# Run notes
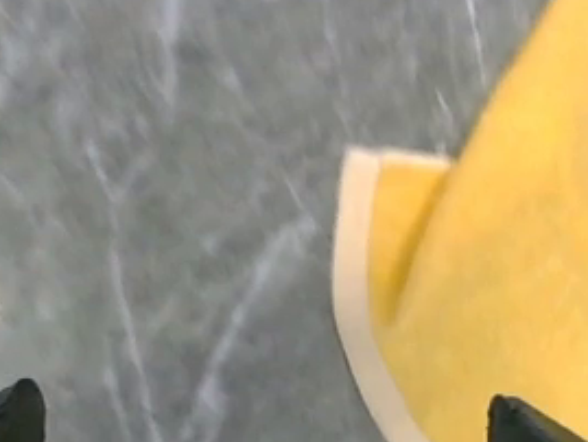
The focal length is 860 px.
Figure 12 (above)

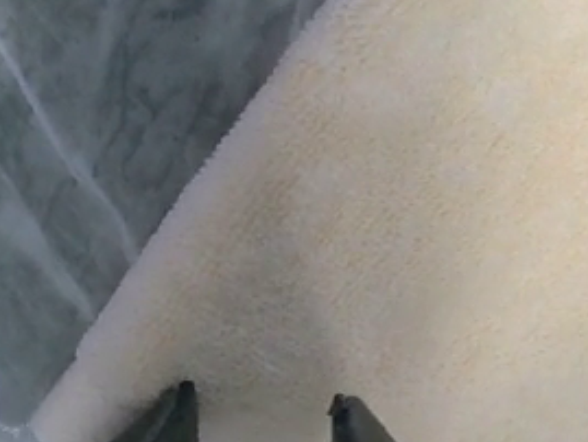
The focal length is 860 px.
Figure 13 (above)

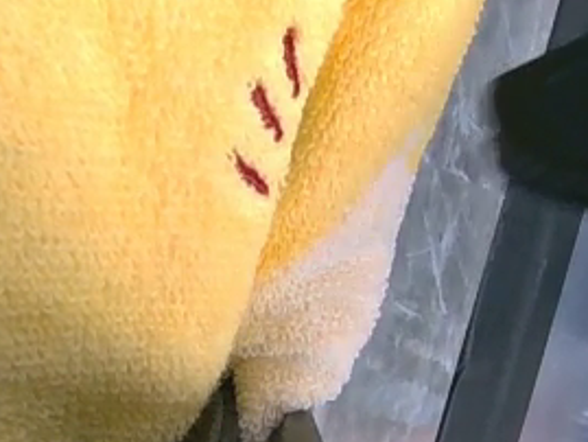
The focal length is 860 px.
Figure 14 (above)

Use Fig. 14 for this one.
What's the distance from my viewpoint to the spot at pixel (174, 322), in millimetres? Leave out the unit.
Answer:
105
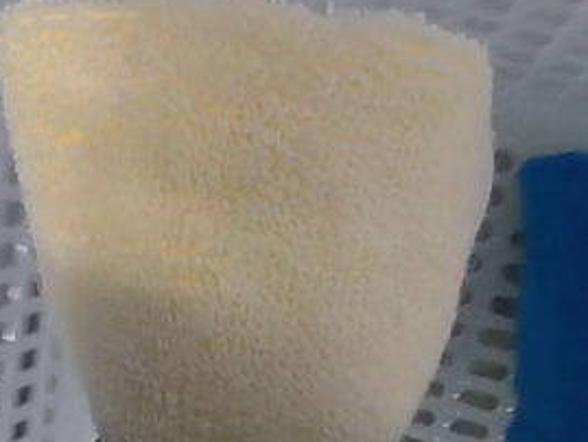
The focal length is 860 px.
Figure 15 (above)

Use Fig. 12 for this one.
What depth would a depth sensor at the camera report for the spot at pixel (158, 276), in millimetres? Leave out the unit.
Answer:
369
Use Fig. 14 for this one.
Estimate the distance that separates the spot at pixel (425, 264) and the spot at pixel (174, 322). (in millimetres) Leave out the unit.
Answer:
144
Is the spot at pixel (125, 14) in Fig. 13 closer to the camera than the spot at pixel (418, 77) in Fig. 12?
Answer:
yes
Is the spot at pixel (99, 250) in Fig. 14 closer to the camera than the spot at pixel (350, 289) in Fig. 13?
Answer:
yes
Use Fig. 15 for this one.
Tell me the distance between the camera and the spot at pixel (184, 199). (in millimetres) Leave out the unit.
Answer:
88
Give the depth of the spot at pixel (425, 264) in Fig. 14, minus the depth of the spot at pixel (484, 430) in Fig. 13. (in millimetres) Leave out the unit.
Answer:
74
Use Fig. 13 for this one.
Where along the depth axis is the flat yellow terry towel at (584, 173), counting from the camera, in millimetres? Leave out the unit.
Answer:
154
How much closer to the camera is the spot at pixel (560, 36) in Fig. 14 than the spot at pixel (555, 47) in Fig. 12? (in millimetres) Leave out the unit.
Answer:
144
